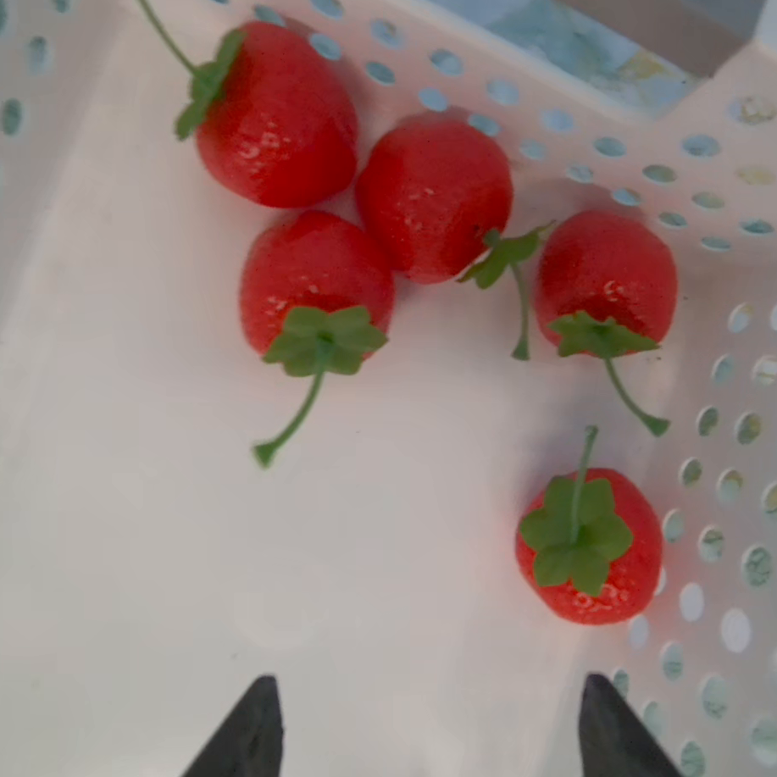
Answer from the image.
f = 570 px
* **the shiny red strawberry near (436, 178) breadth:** 4 cm.
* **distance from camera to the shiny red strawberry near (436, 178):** 14 cm.
